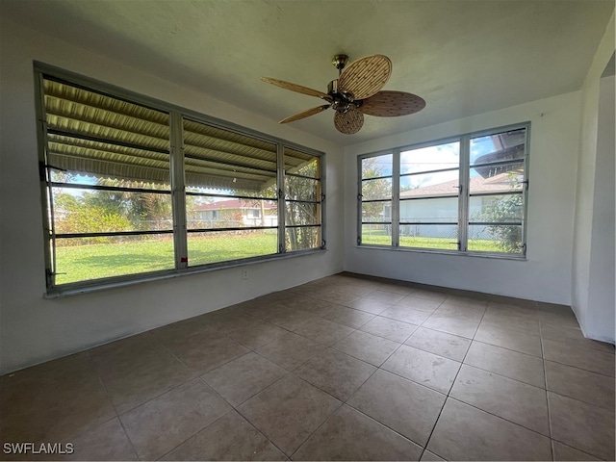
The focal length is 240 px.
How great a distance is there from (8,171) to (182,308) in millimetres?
1944

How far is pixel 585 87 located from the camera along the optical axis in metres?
2.76

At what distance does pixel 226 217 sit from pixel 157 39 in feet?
6.47

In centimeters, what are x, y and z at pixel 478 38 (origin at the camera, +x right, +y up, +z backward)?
(148, 166, -207)

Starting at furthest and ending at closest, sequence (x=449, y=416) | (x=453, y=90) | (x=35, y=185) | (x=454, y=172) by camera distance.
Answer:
(x=454, y=172)
(x=453, y=90)
(x=35, y=185)
(x=449, y=416)

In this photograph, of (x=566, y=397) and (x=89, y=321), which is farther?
(x=89, y=321)

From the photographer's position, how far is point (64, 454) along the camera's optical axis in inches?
48.9

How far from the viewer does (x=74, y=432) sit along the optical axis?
1369 mm

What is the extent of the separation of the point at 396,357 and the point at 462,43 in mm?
2833

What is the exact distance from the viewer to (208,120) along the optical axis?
10.3 feet

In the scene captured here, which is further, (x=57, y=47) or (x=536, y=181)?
(x=536, y=181)

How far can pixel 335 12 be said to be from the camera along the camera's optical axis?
179 cm

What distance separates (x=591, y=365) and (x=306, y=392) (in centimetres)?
231

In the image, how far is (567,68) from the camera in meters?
2.52

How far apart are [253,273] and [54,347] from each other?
7.00 ft

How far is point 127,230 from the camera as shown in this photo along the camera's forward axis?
100 inches

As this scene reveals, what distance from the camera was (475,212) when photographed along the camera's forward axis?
382cm

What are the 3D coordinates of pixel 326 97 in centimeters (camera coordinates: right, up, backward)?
(17, 121, -217)

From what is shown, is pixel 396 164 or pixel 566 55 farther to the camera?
pixel 396 164

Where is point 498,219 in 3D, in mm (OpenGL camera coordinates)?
(2910, 169, -3660)

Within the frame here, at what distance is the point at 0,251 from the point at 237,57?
2.56 meters

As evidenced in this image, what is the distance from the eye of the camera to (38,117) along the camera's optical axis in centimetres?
207

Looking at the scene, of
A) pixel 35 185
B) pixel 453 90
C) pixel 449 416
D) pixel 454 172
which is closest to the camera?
pixel 449 416
